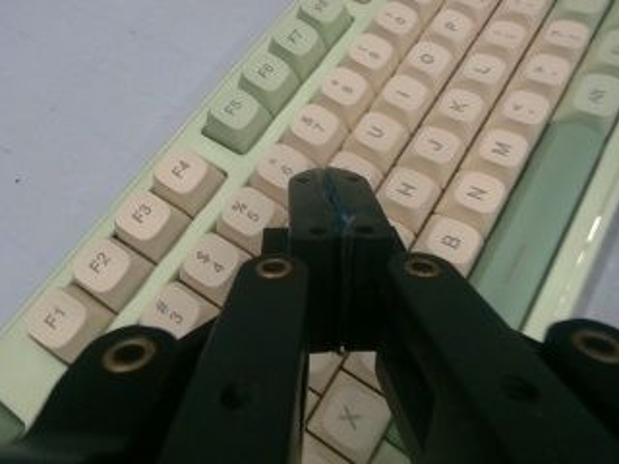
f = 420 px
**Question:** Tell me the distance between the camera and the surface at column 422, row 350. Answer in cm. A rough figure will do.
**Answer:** 6 cm

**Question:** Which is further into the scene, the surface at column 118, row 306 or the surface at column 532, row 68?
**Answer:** the surface at column 532, row 68

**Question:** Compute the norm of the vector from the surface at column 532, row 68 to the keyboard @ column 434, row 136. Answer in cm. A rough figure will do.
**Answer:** 5 cm

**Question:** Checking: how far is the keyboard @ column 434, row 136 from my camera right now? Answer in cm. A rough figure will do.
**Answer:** 14 cm

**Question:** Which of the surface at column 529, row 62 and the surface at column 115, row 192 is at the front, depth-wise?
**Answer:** the surface at column 529, row 62

